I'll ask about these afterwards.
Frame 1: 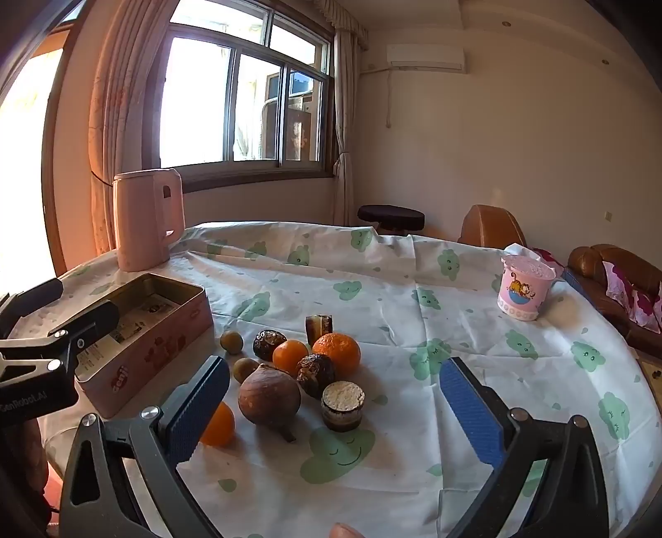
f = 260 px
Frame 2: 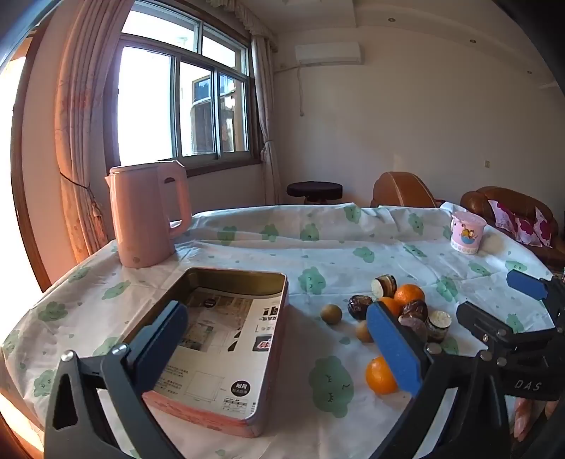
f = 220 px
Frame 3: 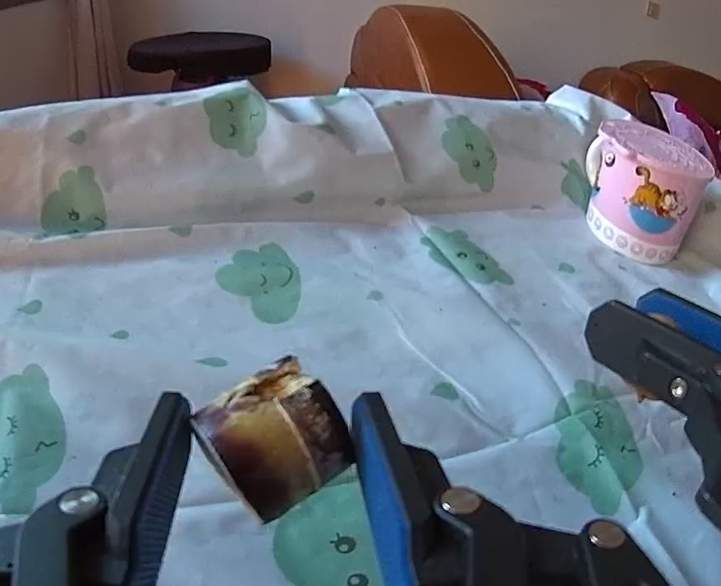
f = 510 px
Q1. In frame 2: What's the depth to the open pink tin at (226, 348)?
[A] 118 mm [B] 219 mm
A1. [B] 219 mm

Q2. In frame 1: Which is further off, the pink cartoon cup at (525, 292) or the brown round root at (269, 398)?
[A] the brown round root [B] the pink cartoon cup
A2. [B] the pink cartoon cup

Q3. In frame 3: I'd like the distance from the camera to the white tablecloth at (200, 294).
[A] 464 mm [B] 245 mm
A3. [B] 245 mm

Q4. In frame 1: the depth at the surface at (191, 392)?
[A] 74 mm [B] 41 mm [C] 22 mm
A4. [A] 74 mm

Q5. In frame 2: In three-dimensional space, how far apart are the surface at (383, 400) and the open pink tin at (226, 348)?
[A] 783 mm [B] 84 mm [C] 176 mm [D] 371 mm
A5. [C] 176 mm

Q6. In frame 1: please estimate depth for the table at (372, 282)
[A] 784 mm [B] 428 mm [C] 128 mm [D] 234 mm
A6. [B] 428 mm

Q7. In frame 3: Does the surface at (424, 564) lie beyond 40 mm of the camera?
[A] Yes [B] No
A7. [A] Yes

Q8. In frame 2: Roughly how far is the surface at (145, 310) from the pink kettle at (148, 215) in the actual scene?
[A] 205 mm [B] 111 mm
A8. [A] 205 mm

